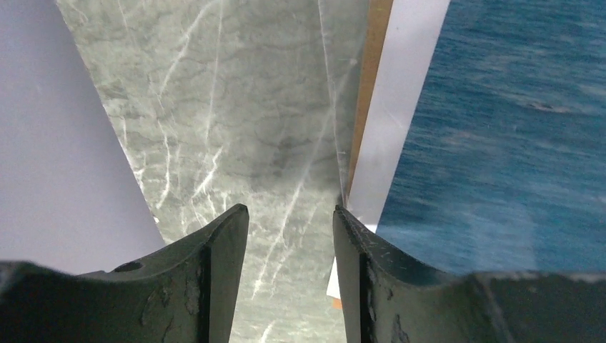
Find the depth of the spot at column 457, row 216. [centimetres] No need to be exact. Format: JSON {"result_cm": 14}
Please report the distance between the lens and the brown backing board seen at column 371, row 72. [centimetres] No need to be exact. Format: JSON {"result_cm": 11}
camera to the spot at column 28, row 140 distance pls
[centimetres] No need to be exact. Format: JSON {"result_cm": 14}
